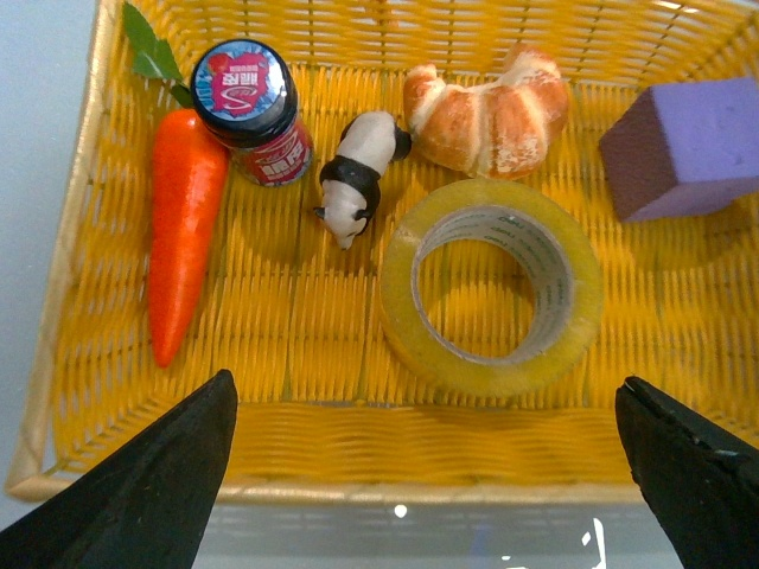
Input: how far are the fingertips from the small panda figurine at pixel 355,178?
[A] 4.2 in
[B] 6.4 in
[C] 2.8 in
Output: [B] 6.4 in
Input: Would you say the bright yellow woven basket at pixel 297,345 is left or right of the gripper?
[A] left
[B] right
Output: [A] left
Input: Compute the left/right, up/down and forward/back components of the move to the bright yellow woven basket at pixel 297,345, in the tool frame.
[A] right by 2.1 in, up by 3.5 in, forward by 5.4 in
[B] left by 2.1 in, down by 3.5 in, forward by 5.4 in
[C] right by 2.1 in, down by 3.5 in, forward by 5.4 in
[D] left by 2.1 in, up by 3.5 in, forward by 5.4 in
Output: [B] left by 2.1 in, down by 3.5 in, forward by 5.4 in
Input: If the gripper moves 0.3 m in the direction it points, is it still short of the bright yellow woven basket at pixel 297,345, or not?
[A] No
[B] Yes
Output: [A] No
